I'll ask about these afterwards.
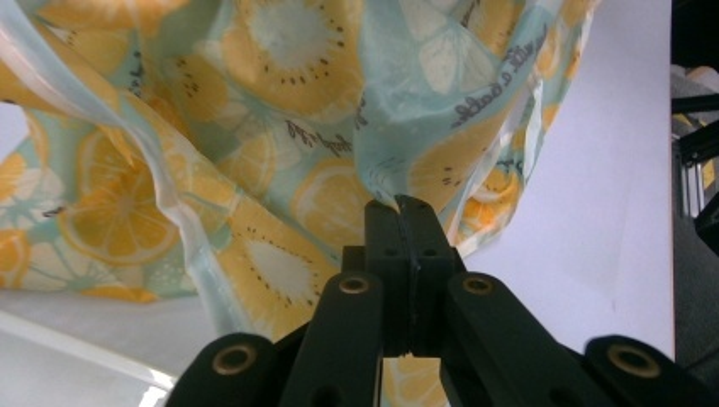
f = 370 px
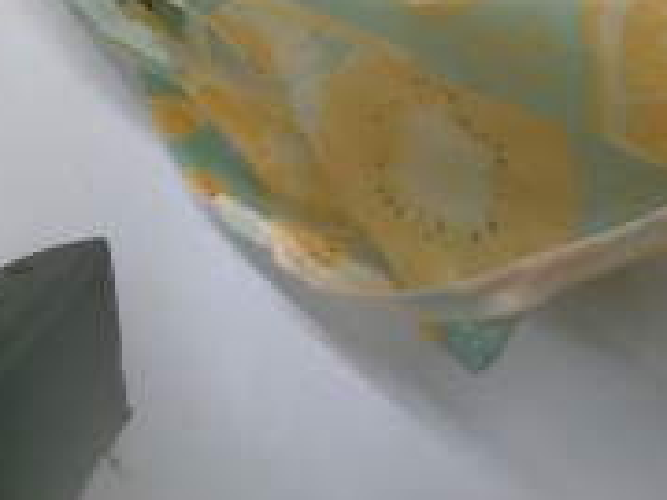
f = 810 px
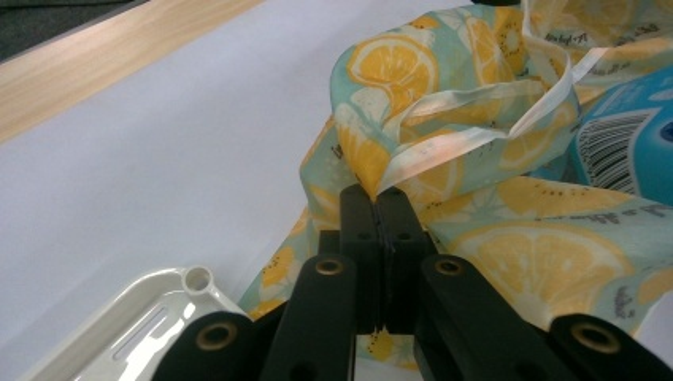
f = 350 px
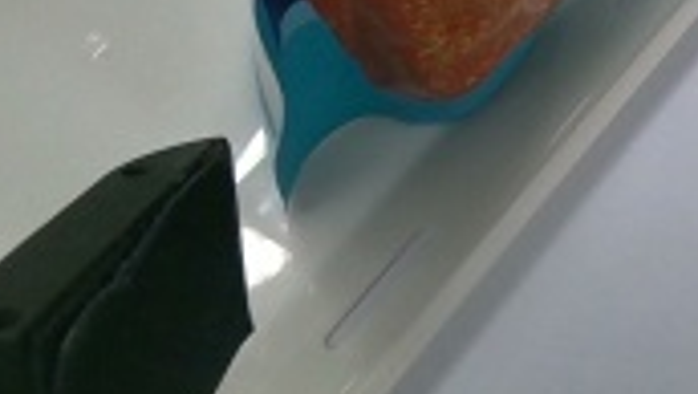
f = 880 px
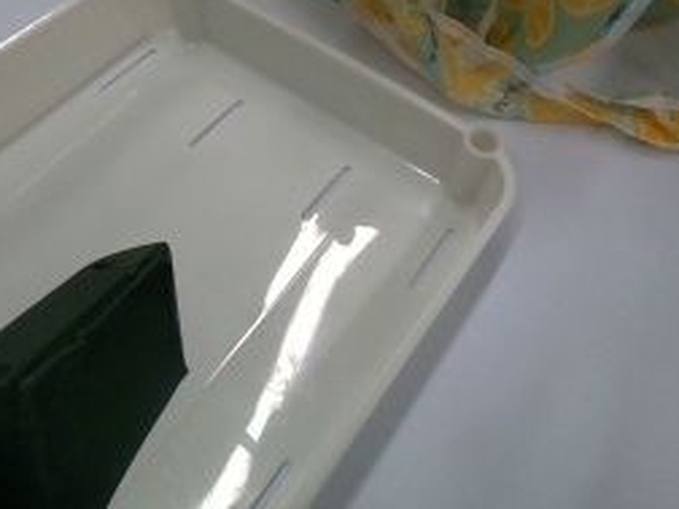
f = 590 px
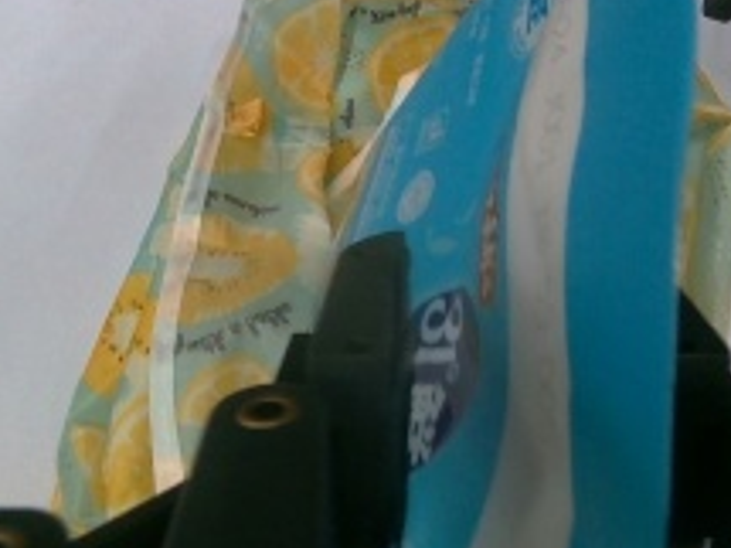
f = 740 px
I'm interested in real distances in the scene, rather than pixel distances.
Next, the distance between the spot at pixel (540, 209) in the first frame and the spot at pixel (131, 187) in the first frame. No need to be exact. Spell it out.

Twenty centimetres

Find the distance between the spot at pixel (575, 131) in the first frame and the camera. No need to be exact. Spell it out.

Twenty-four centimetres

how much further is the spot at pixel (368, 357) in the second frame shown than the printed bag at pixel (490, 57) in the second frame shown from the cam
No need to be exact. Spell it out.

Eight centimetres

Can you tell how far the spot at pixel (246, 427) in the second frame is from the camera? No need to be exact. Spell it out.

Eighteen centimetres

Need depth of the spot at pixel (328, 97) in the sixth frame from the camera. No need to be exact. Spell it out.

Twenty-six centimetres

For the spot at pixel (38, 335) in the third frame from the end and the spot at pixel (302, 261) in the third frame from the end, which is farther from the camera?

The spot at pixel (302, 261) in the third frame from the end

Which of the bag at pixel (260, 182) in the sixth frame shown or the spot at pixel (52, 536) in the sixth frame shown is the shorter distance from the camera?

The spot at pixel (52, 536) in the sixth frame shown

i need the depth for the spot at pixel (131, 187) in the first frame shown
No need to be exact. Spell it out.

Fourteen centimetres

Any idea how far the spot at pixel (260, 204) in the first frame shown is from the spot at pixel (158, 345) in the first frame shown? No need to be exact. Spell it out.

Seven centimetres

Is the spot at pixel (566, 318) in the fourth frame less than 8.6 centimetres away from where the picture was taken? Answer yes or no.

No

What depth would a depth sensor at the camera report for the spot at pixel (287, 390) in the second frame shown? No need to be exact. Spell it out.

Eighteen centimetres

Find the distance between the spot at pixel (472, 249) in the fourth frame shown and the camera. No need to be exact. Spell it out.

Twenty-one centimetres

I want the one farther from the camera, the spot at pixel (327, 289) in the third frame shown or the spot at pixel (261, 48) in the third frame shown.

The spot at pixel (261, 48) in the third frame shown

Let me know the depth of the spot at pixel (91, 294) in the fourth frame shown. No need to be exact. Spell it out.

Seven centimetres

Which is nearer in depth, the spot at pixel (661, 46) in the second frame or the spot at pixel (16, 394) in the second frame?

The spot at pixel (16, 394) in the second frame

